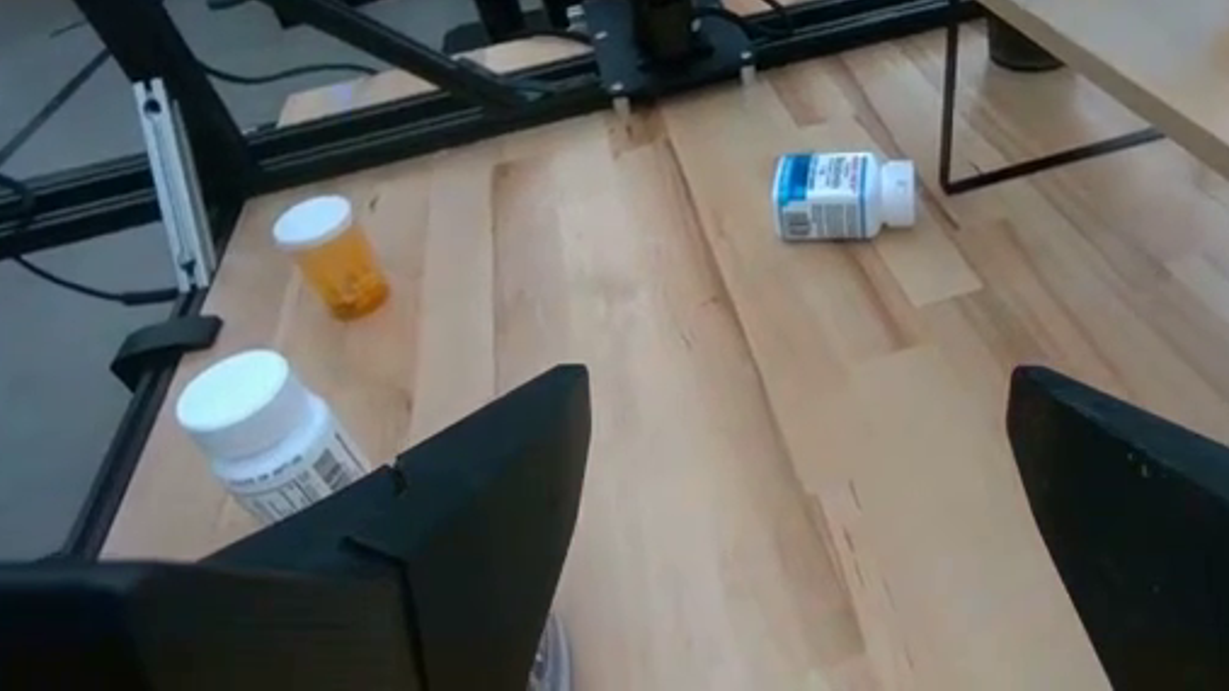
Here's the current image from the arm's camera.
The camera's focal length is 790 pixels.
Input: Let me know whether the white bottle located at column 844, row 195 exceeds 8 centimeters in width.
Output: no
Input: How far does the white bottle located at column 844, row 195 extend at its longest? Measure in centimetres. No need to be exact.
Output: 8 centimeters
Input: The white bottle located at column 844, row 195 is how far from the camera? Measure in centimetres. No need to be exact.
Output: 46 centimeters
